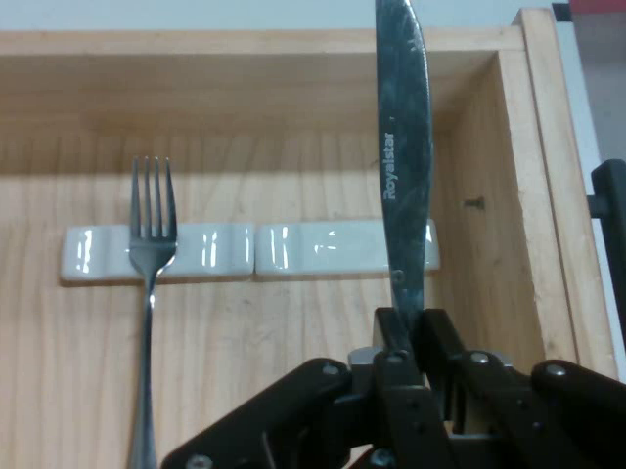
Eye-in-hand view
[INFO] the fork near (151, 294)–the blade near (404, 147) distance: 223 millimeters
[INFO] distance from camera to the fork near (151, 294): 353 millimeters
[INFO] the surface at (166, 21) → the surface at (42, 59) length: 140 millimeters
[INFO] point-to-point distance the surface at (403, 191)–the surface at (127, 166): 258 millimeters
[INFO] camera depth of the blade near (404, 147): 177 millimeters
